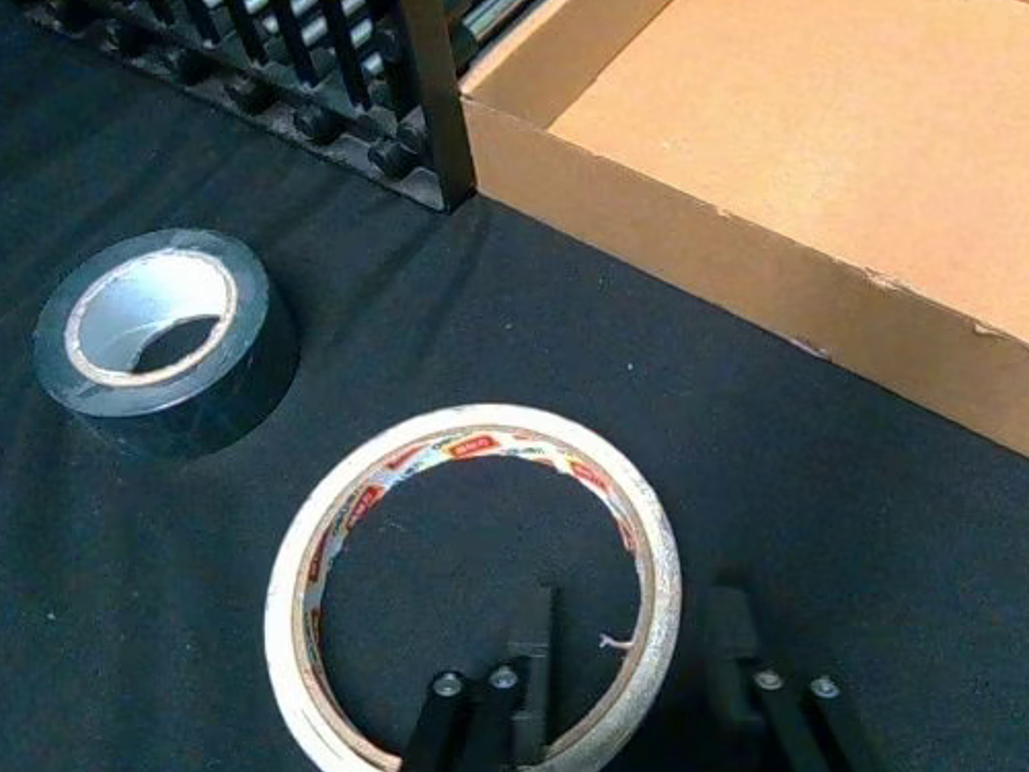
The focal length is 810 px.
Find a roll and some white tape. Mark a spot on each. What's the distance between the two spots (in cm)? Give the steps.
Roll: pixel (167, 282), depth: about 22.1 cm
White tape: pixel (477, 430), depth: about 20.7 cm
Difference in the image plane: about 9.6 cm
Depth difference = 22.1 - 20.7 = 1.4 cm
Distance = sqrt(difference in the image plane^2 + depth difference^2) = sqrt(9.6^2 + 1.4^2) = 9.7 cm
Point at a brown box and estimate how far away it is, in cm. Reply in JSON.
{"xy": [923, 118], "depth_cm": 27.6}
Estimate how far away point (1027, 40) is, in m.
0.30
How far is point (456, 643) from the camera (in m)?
0.18
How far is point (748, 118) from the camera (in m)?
0.28
